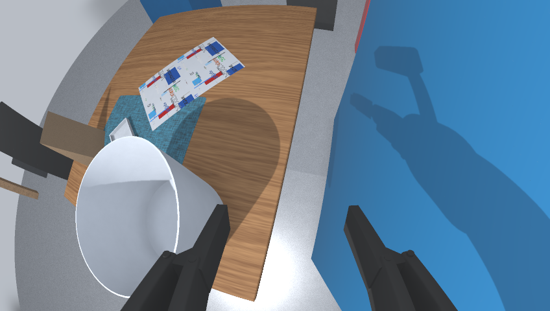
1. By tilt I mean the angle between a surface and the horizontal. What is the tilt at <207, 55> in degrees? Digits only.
0
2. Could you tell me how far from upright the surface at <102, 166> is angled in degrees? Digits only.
1
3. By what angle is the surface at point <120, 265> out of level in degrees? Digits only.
88
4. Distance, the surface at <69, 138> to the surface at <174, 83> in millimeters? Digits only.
356
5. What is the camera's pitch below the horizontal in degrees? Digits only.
70
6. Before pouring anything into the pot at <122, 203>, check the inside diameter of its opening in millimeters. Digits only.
212
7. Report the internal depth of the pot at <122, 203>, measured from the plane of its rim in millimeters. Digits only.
184
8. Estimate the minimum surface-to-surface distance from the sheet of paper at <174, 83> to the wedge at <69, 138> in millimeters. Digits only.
168
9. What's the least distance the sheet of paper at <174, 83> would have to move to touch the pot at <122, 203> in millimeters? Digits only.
151
